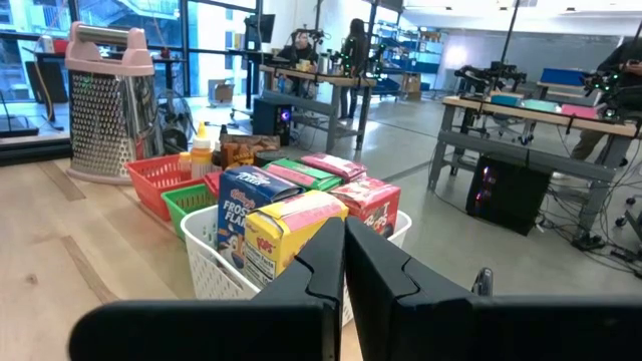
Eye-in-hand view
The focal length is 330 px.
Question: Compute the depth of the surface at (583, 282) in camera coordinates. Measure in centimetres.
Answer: Looks like 149.7 centimetres.

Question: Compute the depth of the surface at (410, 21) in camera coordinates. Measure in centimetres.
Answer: Looks like 378.9 centimetres.

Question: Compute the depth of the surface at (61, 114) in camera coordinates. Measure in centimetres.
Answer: Looks like 310.9 centimetres.

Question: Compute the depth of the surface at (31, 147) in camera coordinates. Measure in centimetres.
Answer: Looks like 58.5 centimetres.

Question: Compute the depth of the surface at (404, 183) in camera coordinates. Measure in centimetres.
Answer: Looks like 245.6 centimetres.

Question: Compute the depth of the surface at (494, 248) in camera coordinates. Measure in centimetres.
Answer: Looks like 170.3 centimetres.

